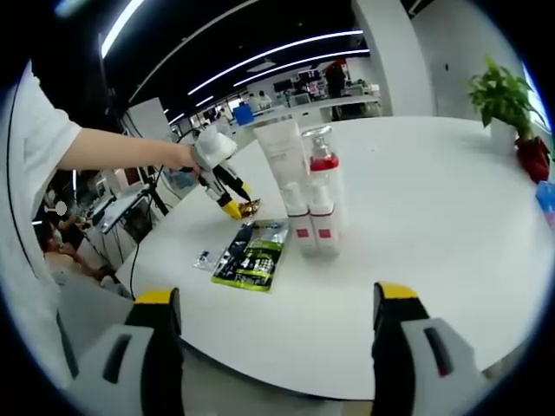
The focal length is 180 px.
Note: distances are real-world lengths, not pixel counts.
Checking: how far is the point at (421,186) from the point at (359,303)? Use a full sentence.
The straight-line distance between the point at (421,186) and the point at (359,303) is 28.6cm.
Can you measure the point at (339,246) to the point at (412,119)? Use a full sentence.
From the point at (339,246) to the point at (412,119) it is 97.5cm.
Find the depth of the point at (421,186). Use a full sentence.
From the viewpoint of this photo, the point at (421,186) is 29.3cm away.
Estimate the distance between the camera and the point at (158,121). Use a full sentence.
Relative to the camera, the point at (158,121) sits at a depth of 353.8cm.
